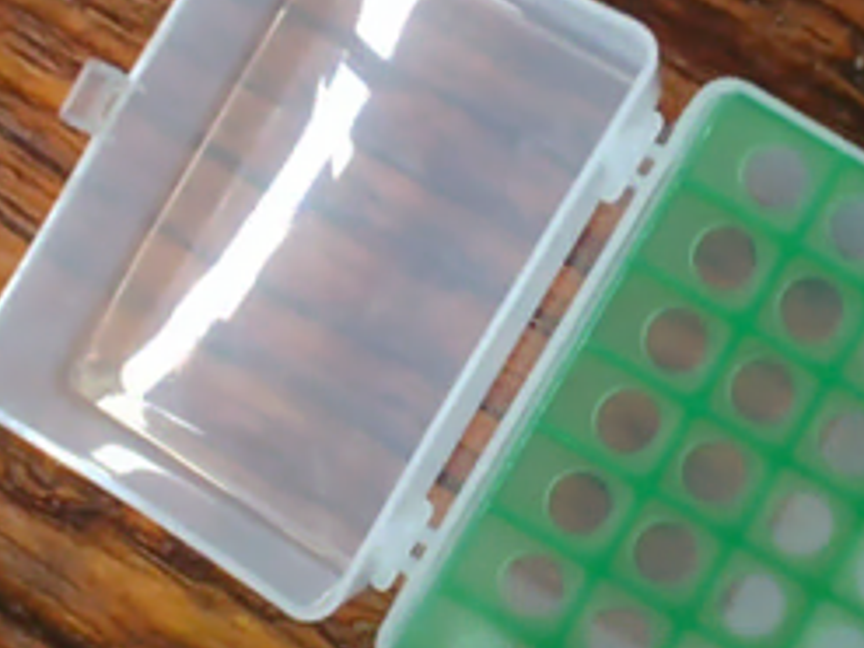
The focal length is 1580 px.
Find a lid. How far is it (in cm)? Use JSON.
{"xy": [383, 117], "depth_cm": 34.6}
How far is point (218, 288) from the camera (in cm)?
34.9
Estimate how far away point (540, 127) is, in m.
0.35
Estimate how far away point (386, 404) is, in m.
0.36
